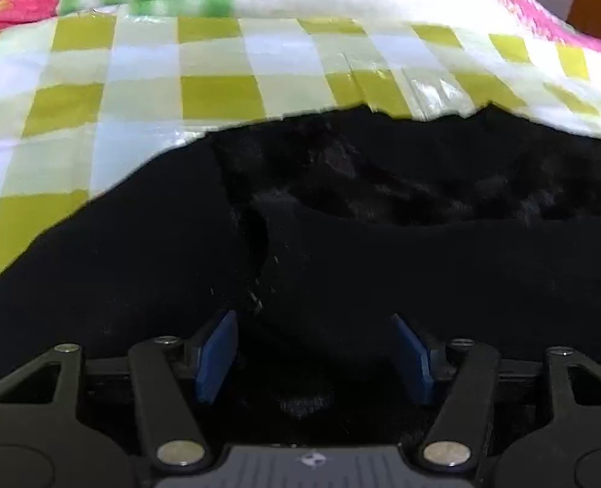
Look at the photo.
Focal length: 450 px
I want to know how far the black garment at column 370, row 230 is from the camera. Roughly is fine.
Answer: 9 in
Estimate the camera's range to the spot at pixel column 462, row 186. Roughly is fine.
Answer: 11 in
Is the spot at pixel column 497, row 275 nearer to the point the photo was taken from than the spot at pixel column 55, row 103? True or false?
Answer: true
How far away does the spot at pixel column 453, row 240 sit from the point where this was shot? Roughly is fine.
Answer: 9 in
Checking: how far is the spot at pixel column 373, row 259 from my camera right now? Roughly is fine.
Answer: 9 in
Determine whether the spot at pixel column 422, row 366 is located at a distance greater than 6.4 in from the camera. True or false?
Answer: false
what is distance of the spot at pixel column 304, row 233 to the camera
Roughly is fine.
Answer: 9 in
